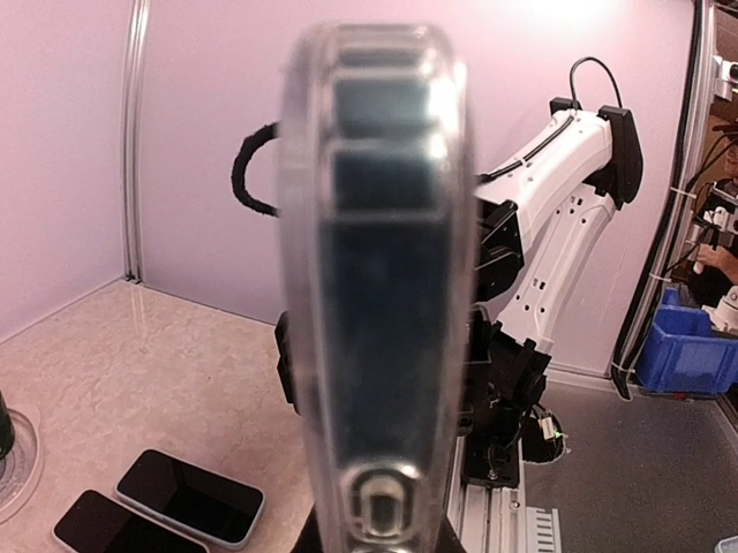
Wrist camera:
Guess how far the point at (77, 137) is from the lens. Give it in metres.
About 0.591 metres from the camera.
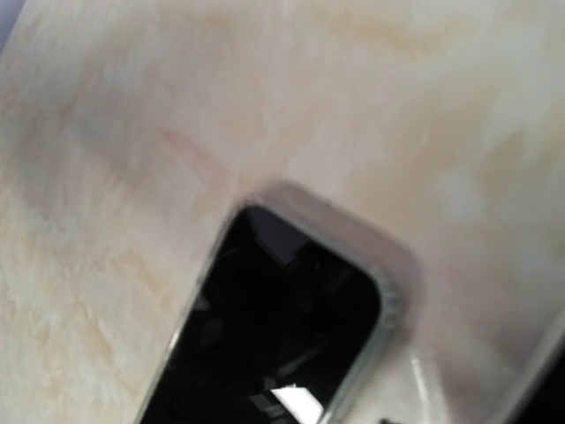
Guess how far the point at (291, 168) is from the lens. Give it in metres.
About 0.170 metres from the camera.
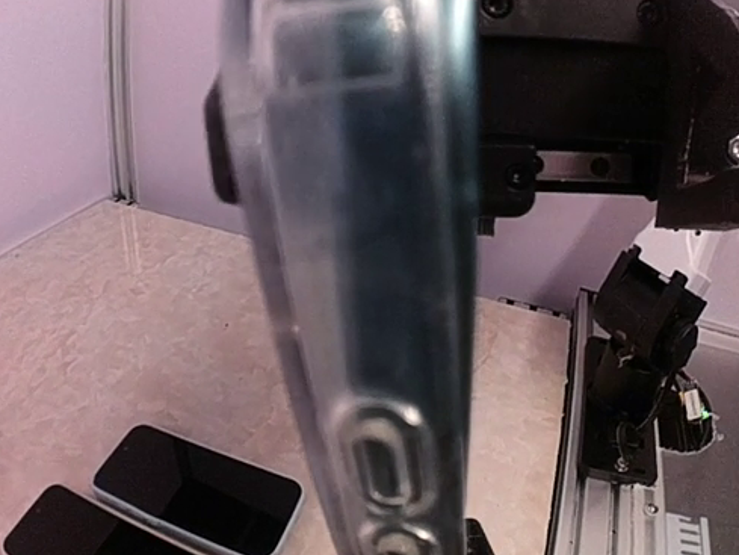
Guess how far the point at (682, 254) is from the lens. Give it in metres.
About 0.358 metres from the camera.
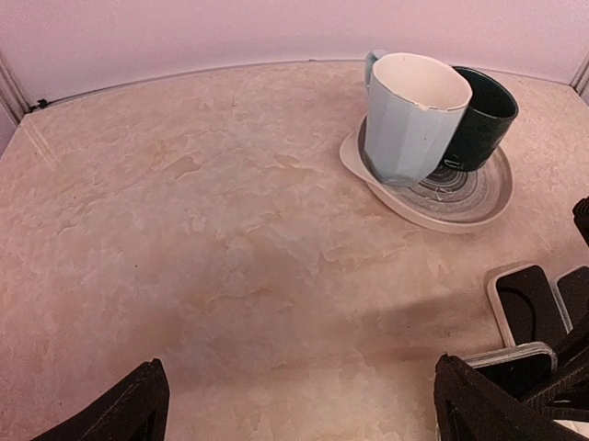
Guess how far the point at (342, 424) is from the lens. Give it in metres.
About 0.206 metres from the camera.
